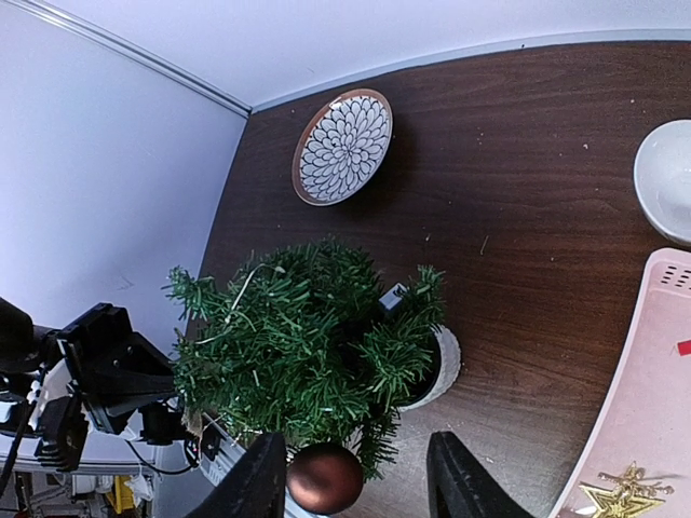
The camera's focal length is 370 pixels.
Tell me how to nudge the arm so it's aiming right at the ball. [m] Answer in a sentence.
Centering the claw on the ball means moving it 0.017 meters left and 0.105 meters down.
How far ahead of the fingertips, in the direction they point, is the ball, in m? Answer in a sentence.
Looking down the gripper's axis, the fingertips are behind the ball by 0.059 meters.
